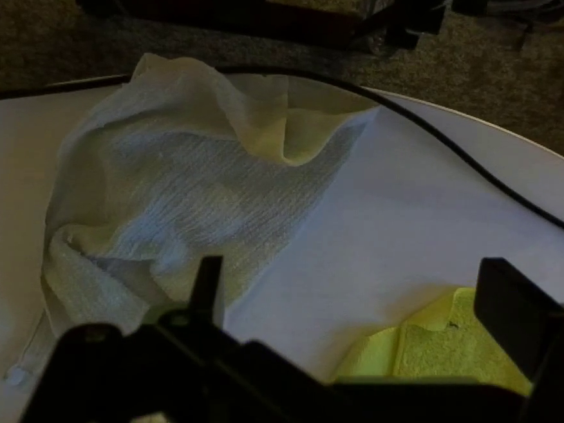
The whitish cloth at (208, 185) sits 38 centimetres from the camera.
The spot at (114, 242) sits 38 centimetres from the camera.
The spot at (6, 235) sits 37 centimetres from the camera.
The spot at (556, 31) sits 111 centimetres from the camera.
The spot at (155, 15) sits 100 centimetres from the camera.
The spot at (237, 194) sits 38 centimetres from the camera.
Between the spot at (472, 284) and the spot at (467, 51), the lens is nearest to the spot at (472, 284).
